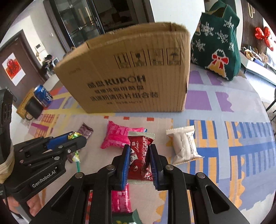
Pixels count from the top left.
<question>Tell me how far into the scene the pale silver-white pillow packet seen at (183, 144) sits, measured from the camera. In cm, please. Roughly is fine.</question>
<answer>~14 centimetres.</answer>
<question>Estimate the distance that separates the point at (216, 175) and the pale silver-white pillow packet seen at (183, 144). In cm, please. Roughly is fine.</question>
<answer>~8 centimetres.</answer>
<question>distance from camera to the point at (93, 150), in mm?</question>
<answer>~194 millimetres.</answer>
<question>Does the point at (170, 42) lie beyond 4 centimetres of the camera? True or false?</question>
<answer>True.</answer>
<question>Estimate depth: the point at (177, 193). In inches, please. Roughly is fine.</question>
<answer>~2 inches.</answer>
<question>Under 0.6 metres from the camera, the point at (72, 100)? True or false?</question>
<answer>True.</answer>
